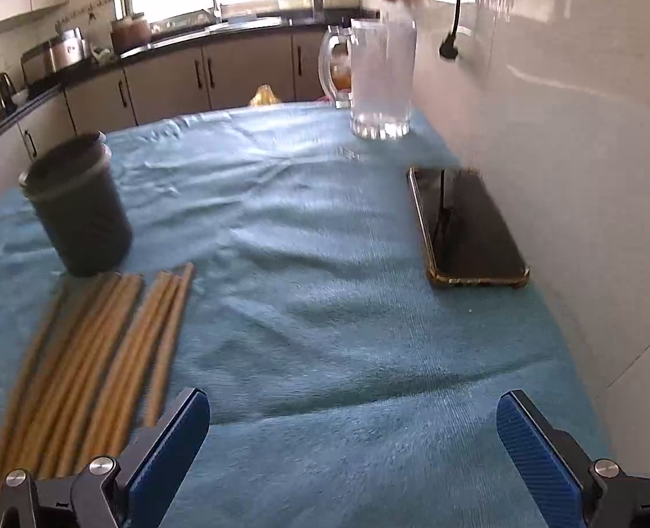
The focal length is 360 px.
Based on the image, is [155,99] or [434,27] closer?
[434,27]

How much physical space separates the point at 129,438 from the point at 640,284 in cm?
40.6

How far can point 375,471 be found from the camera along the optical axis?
0.146 meters

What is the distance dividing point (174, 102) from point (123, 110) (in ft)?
0.841

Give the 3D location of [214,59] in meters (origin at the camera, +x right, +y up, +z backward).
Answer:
(-0.460, 0.832, -1.212)

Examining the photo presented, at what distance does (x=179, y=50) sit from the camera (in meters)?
1.164

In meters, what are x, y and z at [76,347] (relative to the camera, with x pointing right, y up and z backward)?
(-0.178, -0.054, -0.200)

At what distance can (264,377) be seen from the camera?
0.624ft

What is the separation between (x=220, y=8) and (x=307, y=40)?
0.721m

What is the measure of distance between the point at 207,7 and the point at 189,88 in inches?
29.27

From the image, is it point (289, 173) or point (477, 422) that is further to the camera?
point (289, 173)

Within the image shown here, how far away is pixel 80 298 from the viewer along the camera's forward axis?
23.9 centimetres

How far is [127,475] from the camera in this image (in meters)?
0.062

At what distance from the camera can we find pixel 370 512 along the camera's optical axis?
0.131m

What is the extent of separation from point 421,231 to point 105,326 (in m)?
0.249

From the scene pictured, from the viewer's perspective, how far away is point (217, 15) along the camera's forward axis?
55.54 inches

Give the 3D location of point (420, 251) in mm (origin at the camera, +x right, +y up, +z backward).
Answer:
(73, 10, -264)

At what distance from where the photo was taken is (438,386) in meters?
0.180

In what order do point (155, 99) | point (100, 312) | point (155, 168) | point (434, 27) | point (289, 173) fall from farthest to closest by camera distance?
point (155, 99) → point (434, 27) → point (155, 168) → point (289, 173) → point (100, 312)

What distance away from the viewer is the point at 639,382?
0.213m

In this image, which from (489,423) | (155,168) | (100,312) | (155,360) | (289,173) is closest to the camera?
(489,423)

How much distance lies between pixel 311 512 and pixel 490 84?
0.576m

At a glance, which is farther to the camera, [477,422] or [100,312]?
[100,312]
